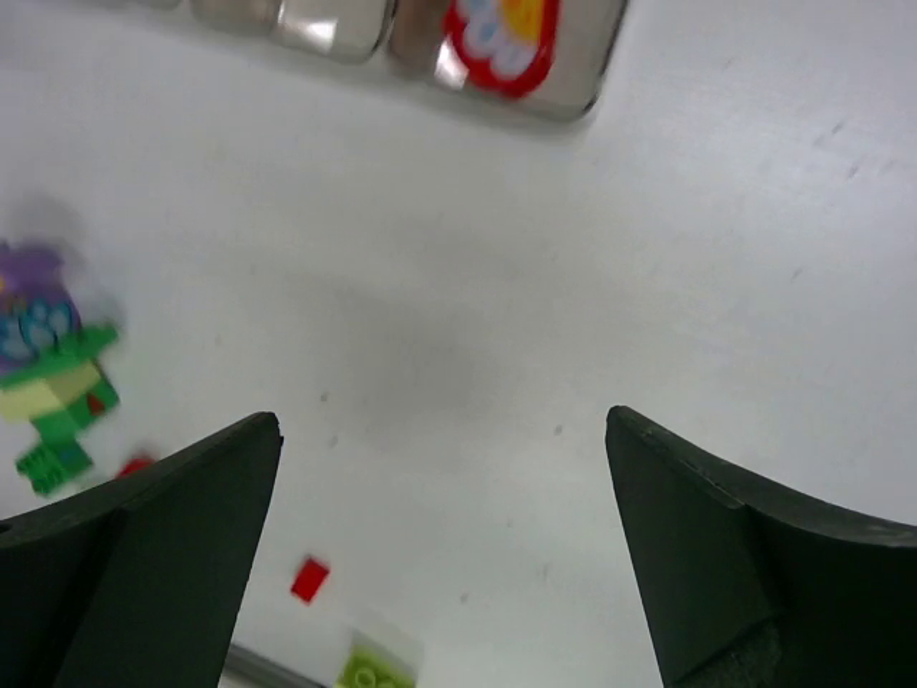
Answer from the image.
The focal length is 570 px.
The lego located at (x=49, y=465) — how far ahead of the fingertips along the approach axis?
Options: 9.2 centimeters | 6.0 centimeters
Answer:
9.2 centimeters
